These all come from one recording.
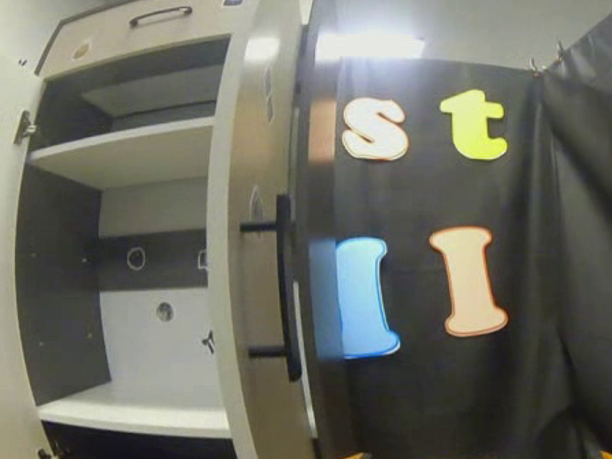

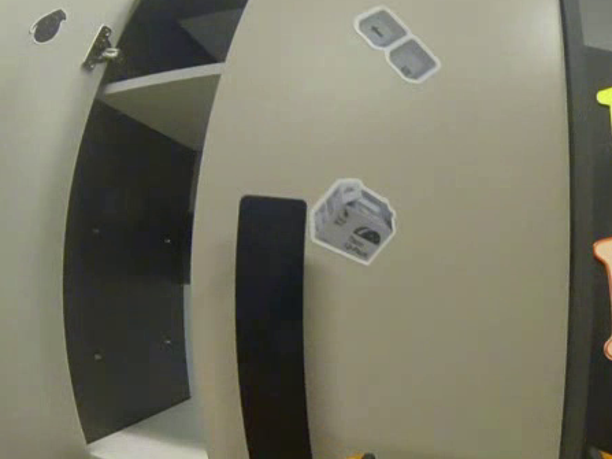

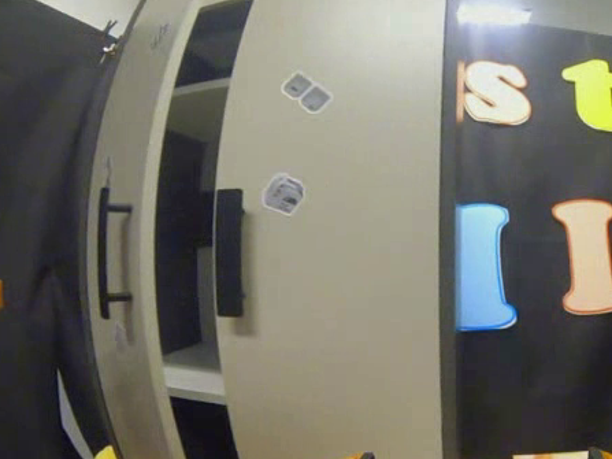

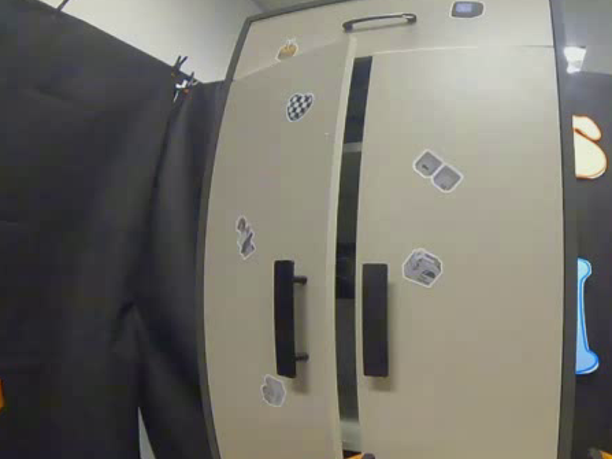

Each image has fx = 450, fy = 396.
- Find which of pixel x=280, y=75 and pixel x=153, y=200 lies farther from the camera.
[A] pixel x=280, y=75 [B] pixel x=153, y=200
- B
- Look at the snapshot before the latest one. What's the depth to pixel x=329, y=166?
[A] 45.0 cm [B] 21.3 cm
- A
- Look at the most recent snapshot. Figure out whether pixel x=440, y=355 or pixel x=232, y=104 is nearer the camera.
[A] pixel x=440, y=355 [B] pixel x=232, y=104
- A
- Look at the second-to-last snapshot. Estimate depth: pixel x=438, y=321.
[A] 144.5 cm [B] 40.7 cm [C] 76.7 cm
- B
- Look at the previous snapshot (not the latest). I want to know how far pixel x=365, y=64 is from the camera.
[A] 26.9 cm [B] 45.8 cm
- B
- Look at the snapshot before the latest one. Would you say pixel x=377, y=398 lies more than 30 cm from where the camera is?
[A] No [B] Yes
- B
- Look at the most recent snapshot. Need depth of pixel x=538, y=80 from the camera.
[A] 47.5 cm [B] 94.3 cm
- A
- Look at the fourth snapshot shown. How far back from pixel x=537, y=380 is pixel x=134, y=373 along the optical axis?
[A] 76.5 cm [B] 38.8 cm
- A
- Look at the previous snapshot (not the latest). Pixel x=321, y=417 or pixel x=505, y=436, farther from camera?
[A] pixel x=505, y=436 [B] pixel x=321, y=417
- A
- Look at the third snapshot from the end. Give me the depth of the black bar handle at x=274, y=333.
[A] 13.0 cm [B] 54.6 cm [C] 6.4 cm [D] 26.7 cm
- D
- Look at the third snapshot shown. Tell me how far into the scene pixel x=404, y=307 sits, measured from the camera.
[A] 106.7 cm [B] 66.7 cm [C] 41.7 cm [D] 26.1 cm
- C
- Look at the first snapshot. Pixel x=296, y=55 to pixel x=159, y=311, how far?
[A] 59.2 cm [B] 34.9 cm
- A
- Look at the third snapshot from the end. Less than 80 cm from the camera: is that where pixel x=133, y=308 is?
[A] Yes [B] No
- A
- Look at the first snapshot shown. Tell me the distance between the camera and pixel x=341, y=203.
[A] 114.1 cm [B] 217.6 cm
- A
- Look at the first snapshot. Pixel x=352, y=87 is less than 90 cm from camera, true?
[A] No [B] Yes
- A
